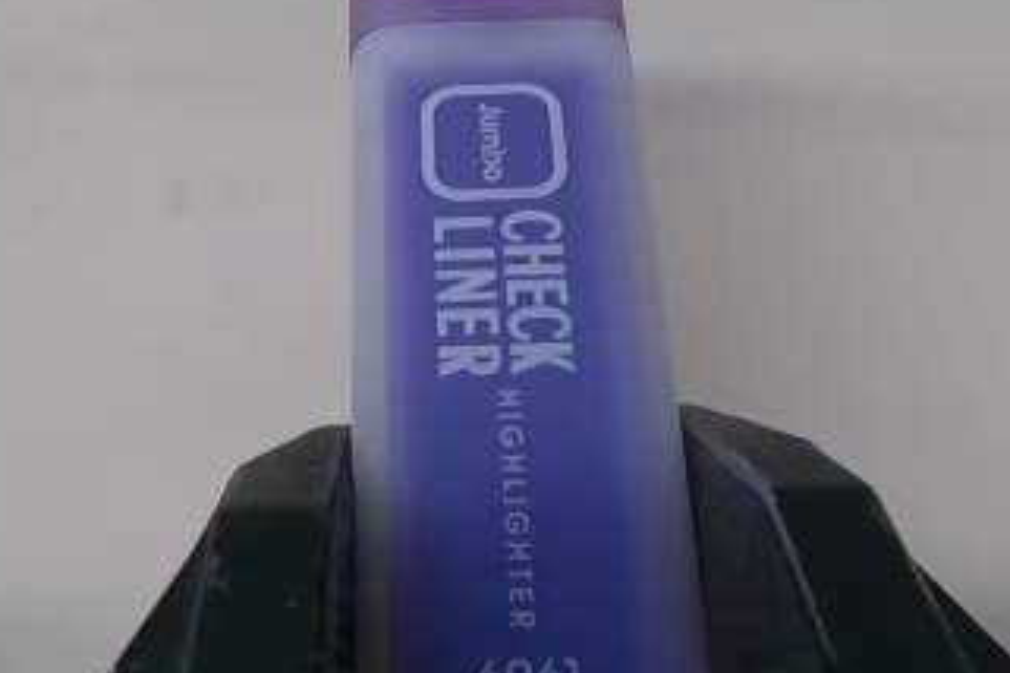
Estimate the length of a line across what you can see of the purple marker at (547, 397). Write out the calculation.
Physical span ≈ 2.4 cm
Opposite edges: (353, 399), (674, 397)
Span in pixels = √((674 - 353)² + (399 - 397)²) = 321 px
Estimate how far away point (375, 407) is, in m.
0.091
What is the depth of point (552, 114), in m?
0.104
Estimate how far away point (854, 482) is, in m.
0.075
